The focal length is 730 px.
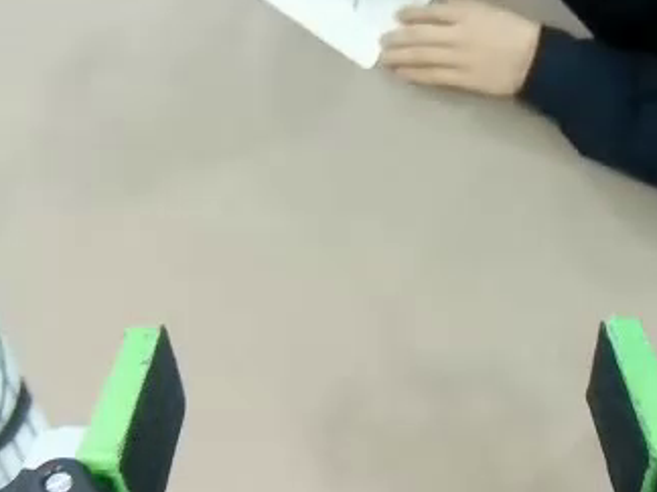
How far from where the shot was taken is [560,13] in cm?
62.7

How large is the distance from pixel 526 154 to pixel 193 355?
323 millimetres

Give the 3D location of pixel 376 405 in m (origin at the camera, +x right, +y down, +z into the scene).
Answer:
(0.035, 0.125, 0.569)

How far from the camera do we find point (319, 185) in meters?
0.620

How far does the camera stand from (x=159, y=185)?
0.642 m

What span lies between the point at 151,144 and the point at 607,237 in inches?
15.94

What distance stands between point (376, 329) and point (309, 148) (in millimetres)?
164

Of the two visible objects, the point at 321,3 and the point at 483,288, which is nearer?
the point at 483,288

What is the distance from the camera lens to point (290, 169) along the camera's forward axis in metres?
0.627

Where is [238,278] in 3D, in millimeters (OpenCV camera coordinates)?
(-75, 27, 610)

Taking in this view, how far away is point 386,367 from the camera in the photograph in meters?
0.576

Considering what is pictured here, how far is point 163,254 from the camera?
2.053 feet

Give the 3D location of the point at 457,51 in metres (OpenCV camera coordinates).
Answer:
(0.106, -0.162, 0.595)

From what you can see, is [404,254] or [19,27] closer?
[404,254]

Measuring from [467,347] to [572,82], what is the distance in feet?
0.753

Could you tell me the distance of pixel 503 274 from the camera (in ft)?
1.899

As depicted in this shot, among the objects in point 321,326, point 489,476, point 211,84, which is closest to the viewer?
point 489,476

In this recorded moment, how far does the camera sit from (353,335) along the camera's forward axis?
1.920 ft

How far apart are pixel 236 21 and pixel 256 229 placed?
0.671 ft

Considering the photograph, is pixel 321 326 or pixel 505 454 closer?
pixel 505 454

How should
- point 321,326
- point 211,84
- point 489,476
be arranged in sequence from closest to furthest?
point 489,476, point 321,326, point 211,84

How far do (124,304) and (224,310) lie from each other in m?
0.090

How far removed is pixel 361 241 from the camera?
603mm
